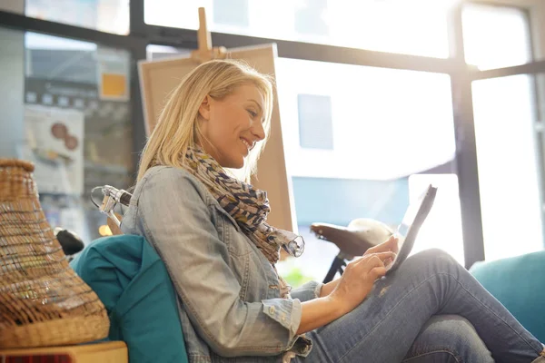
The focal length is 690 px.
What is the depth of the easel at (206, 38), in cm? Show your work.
Edge pixels: (203, 7), (195, 60)
True size ≈ 23.7 cm
Apparent size = √((203 - 195)² + (60 - 7)²) = 54 px
Depth = focal length × true size / apparent size = 690 × 23.7 / 54 = 302.8 cm
